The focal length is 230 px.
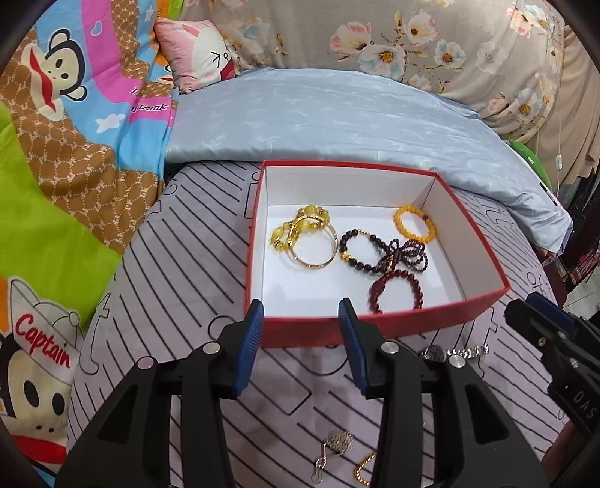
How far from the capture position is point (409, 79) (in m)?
0.807

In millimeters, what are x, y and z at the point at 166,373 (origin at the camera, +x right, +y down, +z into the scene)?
(-49, 47, 64)

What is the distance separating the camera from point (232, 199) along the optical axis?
0.294m

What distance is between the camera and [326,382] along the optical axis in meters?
0.159

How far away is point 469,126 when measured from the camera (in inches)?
26.52

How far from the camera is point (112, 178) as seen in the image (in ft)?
0.887

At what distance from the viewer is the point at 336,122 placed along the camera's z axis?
41.5cm

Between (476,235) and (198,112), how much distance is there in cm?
57.7

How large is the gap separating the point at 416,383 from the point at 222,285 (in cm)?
19.1

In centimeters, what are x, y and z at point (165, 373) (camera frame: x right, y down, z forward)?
(-4.9, 4.7, 6.4)

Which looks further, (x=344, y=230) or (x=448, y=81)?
(x=448, y=81)

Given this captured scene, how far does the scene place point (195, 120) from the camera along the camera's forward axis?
1.326 feet

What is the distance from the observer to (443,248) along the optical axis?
0.835 ft

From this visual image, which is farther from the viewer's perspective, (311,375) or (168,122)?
(168,122)

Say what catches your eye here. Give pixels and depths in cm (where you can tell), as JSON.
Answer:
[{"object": "pale blue quilt", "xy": [338, 113], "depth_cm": 46.1}, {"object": "pink pillow", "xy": [199, 53]}, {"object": "red box", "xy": [375, 167], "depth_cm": 25.7}, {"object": "gold bangle", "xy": [313, 250]}, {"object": "silver pendant chain", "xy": [336, 447]}]

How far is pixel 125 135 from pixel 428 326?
21.05 inches

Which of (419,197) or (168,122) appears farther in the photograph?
(168,122)

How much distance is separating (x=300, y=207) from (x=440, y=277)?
7.55 inches
